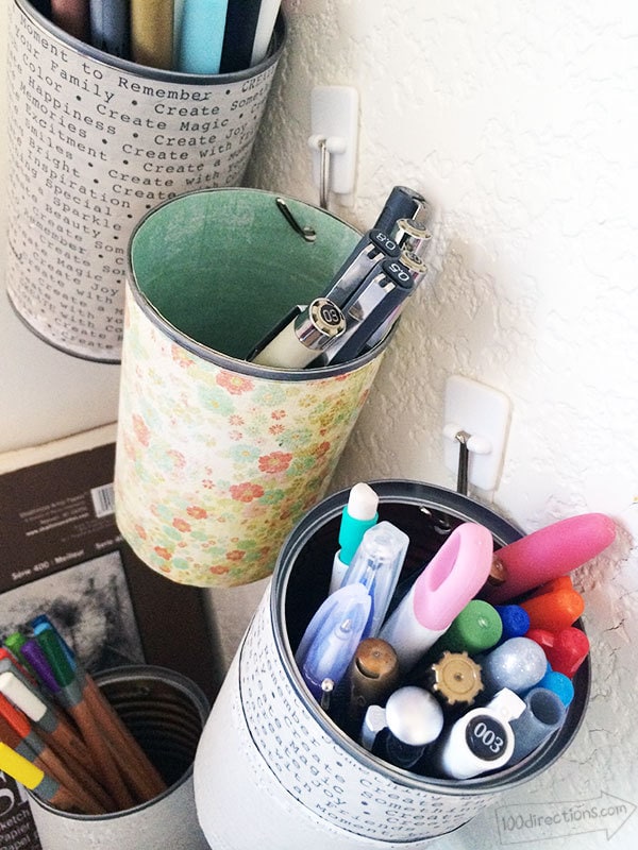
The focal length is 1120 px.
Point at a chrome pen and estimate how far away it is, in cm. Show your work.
Position in the image: (371, 309)
Edge pixels: (329, 363), (404, 264)
Size in pixels = sqrt((404 - 329)^2 + (363 - 264)^2) = 124 px
Actual size ≈ 3.2 cm
Distance from the camera = focal length * actual size / size in pixels = 1120 * 3.2 / 124 = 28.9 cm
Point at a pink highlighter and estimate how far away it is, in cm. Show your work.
Position in the image: (439, 593)
Edge pixels: (397, 656), (486, 528)
Size in pixels = sqrt((486 - 397)^2 + (656 - 528)^2) = 156 px
Actual size ≈ 3.6 cm
Distance from the camera = focal length * actual size / size in pixels = 1120 * 3.6 / 156 = 25.8 cm
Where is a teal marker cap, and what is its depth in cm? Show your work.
Position in the image: (356, 520)
Edge pixels: (343, 562), (368, 485)
Size in pixels = sqrt((368 - 343)^2 + (562 - 485)^2) = 81 px
Actual size ≈ 2.0 cm
Distance from the camera = focal length * actual size / size in pixels = 1120 * 2.0 / 81 = 27.7 cm
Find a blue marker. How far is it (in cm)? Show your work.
Position in the image: (333, 638)
Edge pixels: (308, 687), (358, 584)
Size in pixels = sqrt((358 - 308)^2 + (687 - 584)^2) = 114 px
Actual size ≈ 2.8 cm
Distance from the camera = focal length * actual size / size in pixels = 1120 * 2.8 / 114 = 27.5 cm
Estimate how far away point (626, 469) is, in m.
0.27
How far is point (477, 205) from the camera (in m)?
0.29
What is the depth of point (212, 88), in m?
0.29
